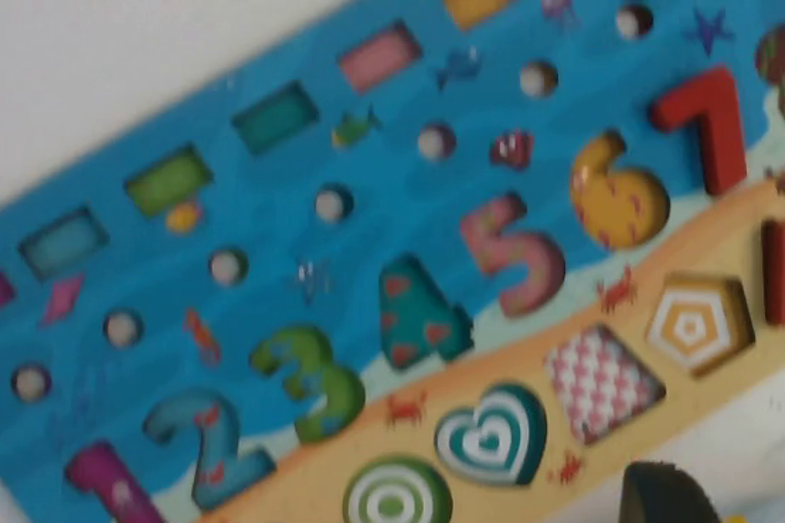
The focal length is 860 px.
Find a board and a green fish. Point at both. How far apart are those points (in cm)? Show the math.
Board: pixel (386, 296), depth ≈ 28.6 cm
Green fish: pixel (350, 128), depth ≈ 28.8 cm
Gap in the image plane ≈ 5.8 cm
Depth gap = 28.8 − 28.6 = 0.2 cm
Total distance = √(gap in the image plane² + depth gap²) = √(5.8² + 0.2²) = 5.8 cm
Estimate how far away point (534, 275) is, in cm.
28.9
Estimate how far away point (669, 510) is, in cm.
9.7
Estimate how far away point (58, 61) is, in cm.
28.7
